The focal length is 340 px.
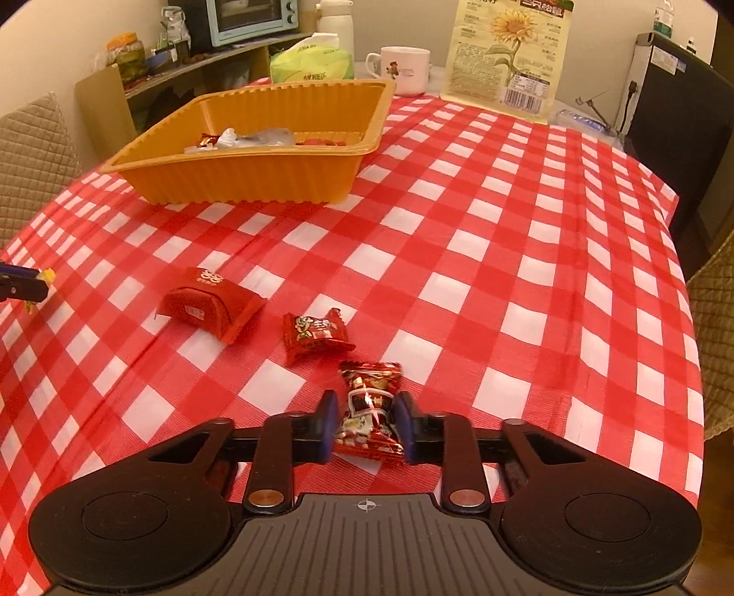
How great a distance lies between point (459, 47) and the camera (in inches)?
16.90

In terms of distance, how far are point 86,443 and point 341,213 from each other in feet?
0.829

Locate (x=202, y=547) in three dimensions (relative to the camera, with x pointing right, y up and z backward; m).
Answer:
(-0.026, -0.037, -0.041)

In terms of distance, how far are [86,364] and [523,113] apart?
25.52 inches

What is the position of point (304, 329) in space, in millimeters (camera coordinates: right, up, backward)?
(-33, -7, -182)

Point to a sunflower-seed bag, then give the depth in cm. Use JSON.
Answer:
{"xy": [509, 60], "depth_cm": 40.7}

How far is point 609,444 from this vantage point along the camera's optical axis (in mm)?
151

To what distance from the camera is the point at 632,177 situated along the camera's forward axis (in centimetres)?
36.9

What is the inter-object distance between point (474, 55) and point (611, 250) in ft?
1.368

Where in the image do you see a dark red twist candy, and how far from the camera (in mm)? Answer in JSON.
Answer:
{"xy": [369, 404], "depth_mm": 135}

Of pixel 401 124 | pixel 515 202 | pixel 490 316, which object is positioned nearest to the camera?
pixel 490 316

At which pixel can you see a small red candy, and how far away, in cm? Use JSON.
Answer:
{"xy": [317, 337], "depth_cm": 17.9}

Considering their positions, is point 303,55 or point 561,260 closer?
point 561,260

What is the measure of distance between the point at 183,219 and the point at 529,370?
308 mm

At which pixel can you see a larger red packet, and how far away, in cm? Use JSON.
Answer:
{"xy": [209, 304], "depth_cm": 18.5}

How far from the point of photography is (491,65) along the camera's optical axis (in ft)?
1.395

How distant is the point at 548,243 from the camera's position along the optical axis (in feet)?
0.829

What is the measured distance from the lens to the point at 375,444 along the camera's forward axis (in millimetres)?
127

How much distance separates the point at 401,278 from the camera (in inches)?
8.97

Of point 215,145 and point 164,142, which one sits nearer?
point 164,142

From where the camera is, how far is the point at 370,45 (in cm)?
105.6
